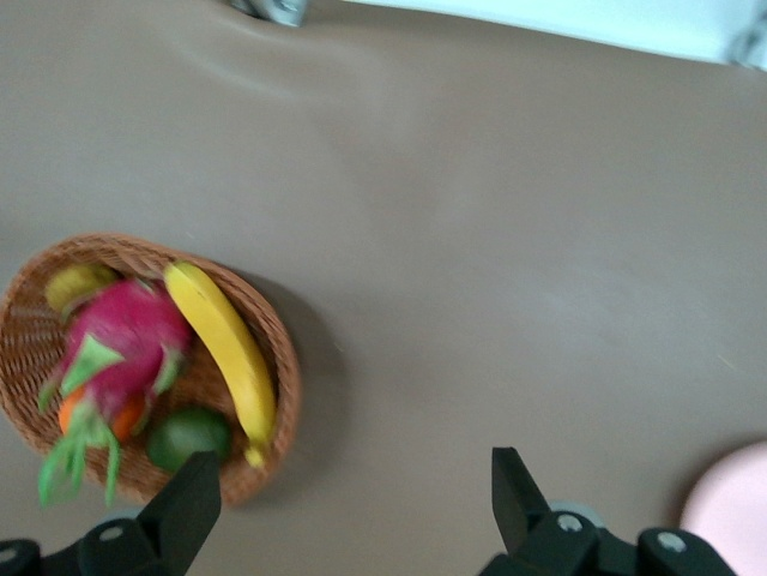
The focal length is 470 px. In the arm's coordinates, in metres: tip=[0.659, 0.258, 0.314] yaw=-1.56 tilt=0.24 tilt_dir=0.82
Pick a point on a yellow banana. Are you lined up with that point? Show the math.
Yellow banana: pixel (223, 348)
Where the gripper would land: (427, 362)
Gap right in the picture ≈ -0.185 m
Gap up in the picture ≈ 0.020 m
Picture right, in the arm's axes = (cos(yaw), sin(yaw)) = (cos(-1.56), sin(-1.56)) = (0.011, -1.000)
Picture up, in the arm's axes = (-sin(yaw), cos(yaw)) = (1.000, 0.011)
Move = gap right * picture right + gap up * picture up = -0.185 * (0.011, -1.000) + 0.020 * (1.000, 0.011) = (0.018, 0.185) m
Goal = tip + move = (0.659, 0.258) + (0.018, 0.185) = (0.677, 0.443) m
Distance to move = sqrt(0.018^2 + 0.185^2) = 0.186 m
Lined up (within 0.02 m)? 0.186 >= 0.02, so no
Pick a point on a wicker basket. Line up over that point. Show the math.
Wicker basket: pixel (108, 245)
Where the gripper would land: (427, 362)
Gap right in the picture ≈ -0.317 m
Gap up in the picture ≈ 0.123 m
Picture right, in the arm's axes = (cos(yaw), sin(yaw)) = (cos(-1.56), sin(-1.56)) = (0.011, -1.000)
Picture up, in the arm's axes = (-sin(yaw), cos(yaw)) = (1.000, 0.011)
Move = gap right * picture right + gap up * picture up = -0.317 * (0.011, -1.000) + 0.123 * (1.000, 0.011) = (0.120, 0.318) m
Goal = tip + move = (0.659, 0.258) + (0.120, 0.318) = (0.779, 0.576) m
Distance to move = sqrt(0.120^2 + 0.318^2) = 0.340 m
Lined up before the move (within 0.02 m)? 0.340 >= 0.02, so no
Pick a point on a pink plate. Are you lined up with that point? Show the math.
Pink plate: pixel (734, 504)
Where the gripper would land: (427, 362)
Gap right in the picture ≈ 0.275 m
Gap up in the picture ≈ -0.124 m
Picture right, in the arm's axes = (cos(yaw), sin(yaw)) = (cos(-1.56), sin(-1.56)) = (0.011, -1.000)
Picture up, in the arm's axes = (-sin(yaw), cos(yaw)) = (1.000, 0.011)
Move = gap right * picture right + gap up * picture up = 0.275 * (0.011, -1.000) + (-0.124) * (1.000, 0.011) = (-0.121, -0.276) m
Goal = tip + move = (0.659, 0.258) + (-0.121, -0.276) = (0.538, -0.018) m
Distance to move = sqrt((-0.121)^2 + (-0.276)^2) = 0.301 m
Lined up (within 0.02 m)? 0.301 >= 0.02, so no
